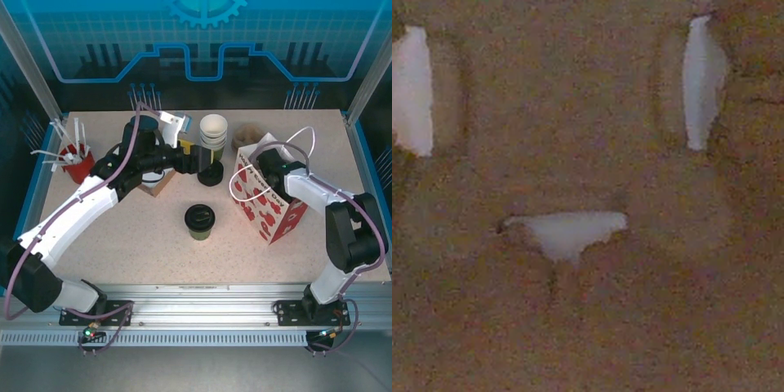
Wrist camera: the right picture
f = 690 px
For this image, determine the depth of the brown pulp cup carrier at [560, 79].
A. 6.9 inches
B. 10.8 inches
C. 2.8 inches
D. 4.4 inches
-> D
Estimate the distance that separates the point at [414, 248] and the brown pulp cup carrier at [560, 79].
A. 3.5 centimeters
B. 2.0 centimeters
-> A
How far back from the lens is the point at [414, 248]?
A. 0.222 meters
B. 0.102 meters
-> B
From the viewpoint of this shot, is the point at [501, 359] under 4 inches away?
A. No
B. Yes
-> B
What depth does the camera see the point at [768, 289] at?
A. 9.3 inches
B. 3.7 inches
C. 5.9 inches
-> B
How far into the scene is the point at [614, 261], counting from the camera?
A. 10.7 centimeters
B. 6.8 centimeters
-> A
